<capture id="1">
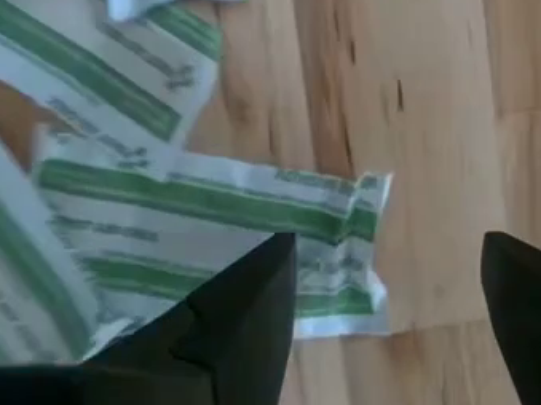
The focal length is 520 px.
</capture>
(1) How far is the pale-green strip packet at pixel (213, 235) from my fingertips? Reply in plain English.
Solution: Distance from the fingertips to the pale-green strip packet at pixel (213, 235): 4.2 centimetres.
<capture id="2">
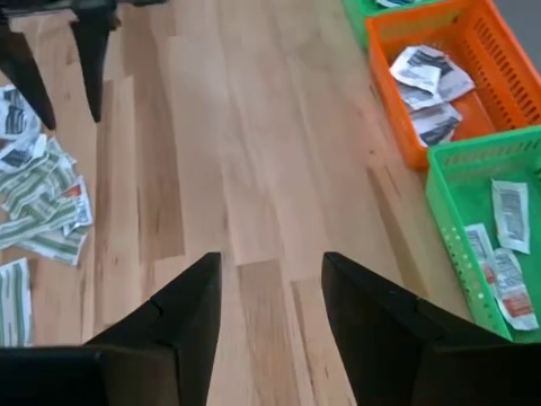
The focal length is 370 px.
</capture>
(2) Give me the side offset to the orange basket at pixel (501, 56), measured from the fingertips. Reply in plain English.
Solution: With respect to the gripper tips, the lateral displacement of the orange basket at pixel (501, 56) is 21.9 centimetres to the right.
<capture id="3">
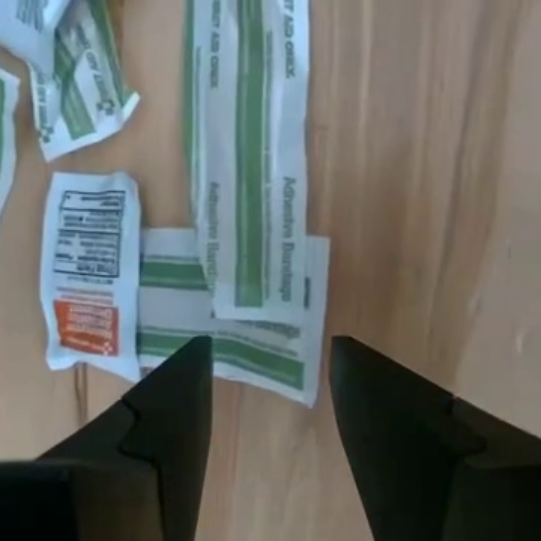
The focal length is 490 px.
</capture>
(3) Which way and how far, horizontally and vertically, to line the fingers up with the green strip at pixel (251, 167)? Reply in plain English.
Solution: The planar move that aligns the end effector with the green strip at pixel (251, 167) is 0.5 centimetres to the left and 3.6 centimetres up.
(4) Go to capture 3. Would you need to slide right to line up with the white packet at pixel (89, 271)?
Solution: no
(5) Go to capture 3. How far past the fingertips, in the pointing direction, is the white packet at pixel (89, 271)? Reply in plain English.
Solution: The approach depth from the fingertips to the white packet at pixel (89, 271) is about 3.7 centimetres.
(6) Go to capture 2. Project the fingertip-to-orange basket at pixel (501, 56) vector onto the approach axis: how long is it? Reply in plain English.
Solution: The approach-axis offset between the TCP and the orange basket at pixel (501, 56) is 25.2 centimetres.
